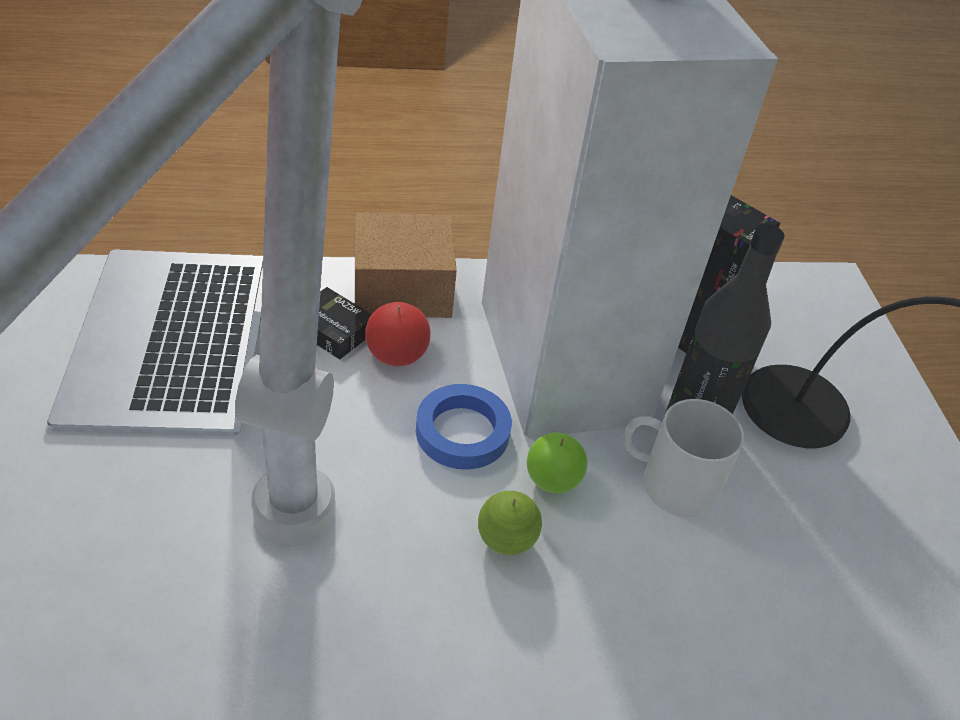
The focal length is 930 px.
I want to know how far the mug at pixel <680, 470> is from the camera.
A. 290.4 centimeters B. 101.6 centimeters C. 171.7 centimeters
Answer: B
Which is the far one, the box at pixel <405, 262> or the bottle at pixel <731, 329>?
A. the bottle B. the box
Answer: B
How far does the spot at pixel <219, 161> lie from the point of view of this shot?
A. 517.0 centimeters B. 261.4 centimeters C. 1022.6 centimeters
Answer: B
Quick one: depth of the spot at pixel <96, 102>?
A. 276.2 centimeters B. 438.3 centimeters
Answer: A
